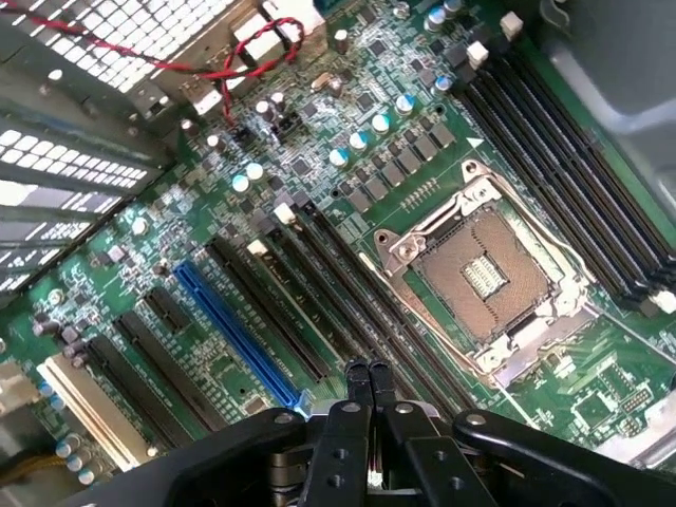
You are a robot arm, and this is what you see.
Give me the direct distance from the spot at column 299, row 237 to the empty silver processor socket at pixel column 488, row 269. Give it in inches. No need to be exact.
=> 4
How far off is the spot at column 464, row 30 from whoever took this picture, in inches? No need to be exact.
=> 8
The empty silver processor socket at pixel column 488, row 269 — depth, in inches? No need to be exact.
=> 8
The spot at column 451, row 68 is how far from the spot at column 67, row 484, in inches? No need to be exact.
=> 11
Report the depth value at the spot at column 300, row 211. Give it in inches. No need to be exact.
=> 8
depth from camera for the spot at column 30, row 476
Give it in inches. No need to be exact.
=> 8
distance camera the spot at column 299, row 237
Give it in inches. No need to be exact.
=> 8
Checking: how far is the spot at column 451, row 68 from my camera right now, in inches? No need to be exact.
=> 8
